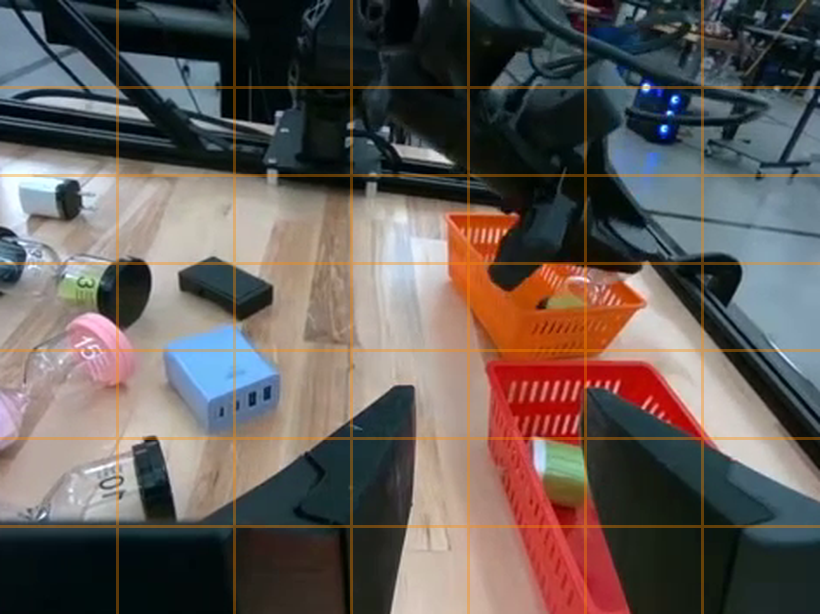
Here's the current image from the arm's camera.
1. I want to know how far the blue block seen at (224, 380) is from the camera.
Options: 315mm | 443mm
315mm
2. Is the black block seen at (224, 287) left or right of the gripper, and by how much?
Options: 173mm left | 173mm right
173mm left
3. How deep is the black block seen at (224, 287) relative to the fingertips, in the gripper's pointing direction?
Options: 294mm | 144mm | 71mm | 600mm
294mm
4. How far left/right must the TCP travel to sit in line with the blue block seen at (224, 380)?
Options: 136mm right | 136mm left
136mm left
